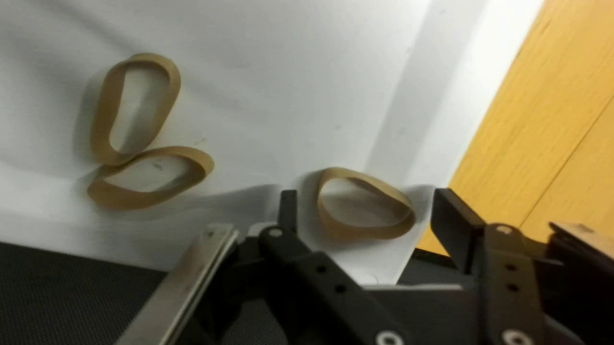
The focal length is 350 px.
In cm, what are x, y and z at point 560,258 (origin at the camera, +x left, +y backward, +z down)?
(-8.1, -11.2, 2.7)

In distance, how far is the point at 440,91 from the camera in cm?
15.6

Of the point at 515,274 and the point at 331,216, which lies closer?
the point at 515,274

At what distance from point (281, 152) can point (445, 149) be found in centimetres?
7.8

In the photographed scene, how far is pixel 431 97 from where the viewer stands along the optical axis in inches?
6.20

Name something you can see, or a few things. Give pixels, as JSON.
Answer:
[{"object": "tan rubber band", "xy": [347, 233]}]

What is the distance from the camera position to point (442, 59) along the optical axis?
0.150 m

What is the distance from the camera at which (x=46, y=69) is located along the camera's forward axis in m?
0.147

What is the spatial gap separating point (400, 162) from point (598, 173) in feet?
1.020

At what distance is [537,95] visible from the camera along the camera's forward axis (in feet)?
1.043

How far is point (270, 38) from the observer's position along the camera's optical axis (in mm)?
146

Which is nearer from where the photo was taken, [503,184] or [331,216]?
[331,216]

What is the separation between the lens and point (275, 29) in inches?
5.68

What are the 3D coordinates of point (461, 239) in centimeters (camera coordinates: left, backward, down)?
(-5.9, -13.5, 2.6)

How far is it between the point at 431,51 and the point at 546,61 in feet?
0.735

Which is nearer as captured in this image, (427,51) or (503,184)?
(427,51)

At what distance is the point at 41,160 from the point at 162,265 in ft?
0.253

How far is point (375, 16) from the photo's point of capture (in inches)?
5.64
